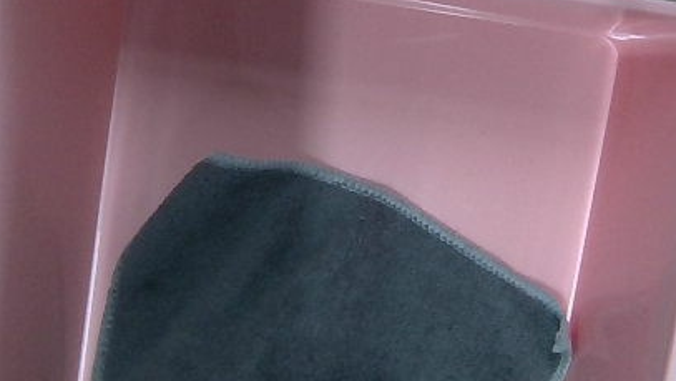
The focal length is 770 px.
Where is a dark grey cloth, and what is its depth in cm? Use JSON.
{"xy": [306, 336], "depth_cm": 33.8}
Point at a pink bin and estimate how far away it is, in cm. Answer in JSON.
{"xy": [548, 117], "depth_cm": 33.8}
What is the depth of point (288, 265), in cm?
34.3
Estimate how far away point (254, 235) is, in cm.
34.6
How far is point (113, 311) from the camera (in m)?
0.358
